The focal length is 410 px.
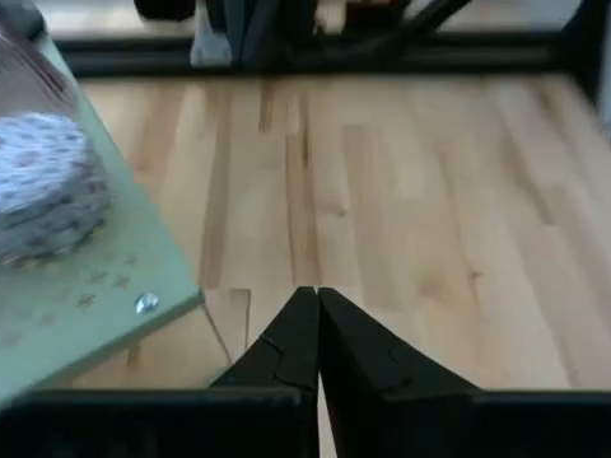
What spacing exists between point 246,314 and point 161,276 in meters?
0.147

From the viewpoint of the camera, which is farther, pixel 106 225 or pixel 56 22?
pixel 56 22

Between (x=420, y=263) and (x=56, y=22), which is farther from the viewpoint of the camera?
(x=56, y=22)

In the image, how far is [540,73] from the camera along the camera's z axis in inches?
20.09

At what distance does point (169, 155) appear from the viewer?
41.0 cm

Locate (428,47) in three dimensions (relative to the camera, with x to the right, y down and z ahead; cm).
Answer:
(14.8, -22.0, 51.0)

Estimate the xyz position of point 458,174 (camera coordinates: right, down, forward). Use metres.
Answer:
(0.148, -0.052, 0.409)

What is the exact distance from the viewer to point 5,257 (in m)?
0.168

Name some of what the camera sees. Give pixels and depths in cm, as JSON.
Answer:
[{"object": "lilac round holder", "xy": [23, 185], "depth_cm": 15.3}]

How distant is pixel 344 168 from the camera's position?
40.8 cm

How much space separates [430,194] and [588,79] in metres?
0.256

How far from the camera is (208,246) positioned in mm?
348

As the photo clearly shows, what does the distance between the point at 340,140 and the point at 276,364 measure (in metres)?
0.386

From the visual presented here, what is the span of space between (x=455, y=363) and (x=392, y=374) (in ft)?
0.872

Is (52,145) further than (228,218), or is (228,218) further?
(228,218)

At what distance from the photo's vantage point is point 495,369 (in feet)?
0.981

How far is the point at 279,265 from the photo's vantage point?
13.46 inches

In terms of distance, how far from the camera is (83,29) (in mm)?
532
